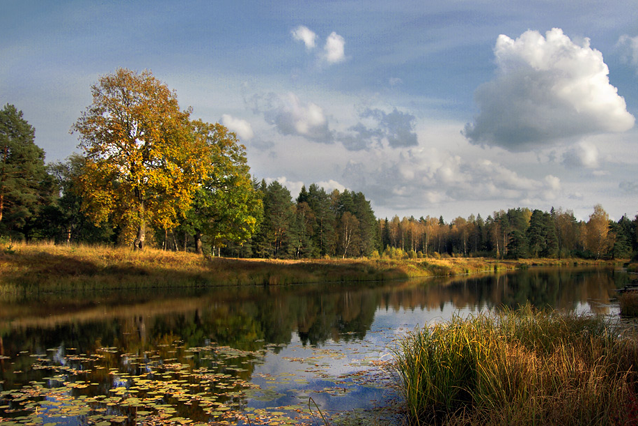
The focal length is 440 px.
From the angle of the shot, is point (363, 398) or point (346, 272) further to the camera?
point (346, 272)

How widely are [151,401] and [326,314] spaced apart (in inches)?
477

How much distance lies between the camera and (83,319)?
54.3 feet

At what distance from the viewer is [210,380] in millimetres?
8682

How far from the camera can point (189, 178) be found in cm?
3158

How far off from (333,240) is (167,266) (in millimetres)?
46784

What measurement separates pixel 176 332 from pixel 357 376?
7.68 meters

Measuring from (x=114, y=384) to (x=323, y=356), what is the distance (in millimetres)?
4772

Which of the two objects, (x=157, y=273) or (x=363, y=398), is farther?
(x=157, y=273)

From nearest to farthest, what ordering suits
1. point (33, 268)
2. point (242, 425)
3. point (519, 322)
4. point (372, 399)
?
1. point (242, 425)
2. point (372, 399)
3. point (519, 322)
4. point (33, 268)

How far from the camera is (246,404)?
717 cm

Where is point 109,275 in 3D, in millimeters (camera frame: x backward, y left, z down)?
(-28426, 13486, 4032)

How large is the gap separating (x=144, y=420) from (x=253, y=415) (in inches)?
63.1

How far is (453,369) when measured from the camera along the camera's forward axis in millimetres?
6674

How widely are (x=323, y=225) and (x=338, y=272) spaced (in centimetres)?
3589

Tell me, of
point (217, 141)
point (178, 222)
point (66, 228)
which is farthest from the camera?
point (66, 228)

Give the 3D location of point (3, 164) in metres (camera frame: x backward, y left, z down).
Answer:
(-40.88, 28.48, -4.33)

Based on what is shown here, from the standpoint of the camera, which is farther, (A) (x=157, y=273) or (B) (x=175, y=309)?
(A) (x=157, y=273)

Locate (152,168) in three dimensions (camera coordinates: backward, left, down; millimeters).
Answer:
(-30420, 11311, -2991)

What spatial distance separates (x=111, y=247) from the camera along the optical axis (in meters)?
32.7

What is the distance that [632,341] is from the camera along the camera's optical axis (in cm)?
692

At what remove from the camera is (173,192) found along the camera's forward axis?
3046 cm

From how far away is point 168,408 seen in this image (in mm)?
6976
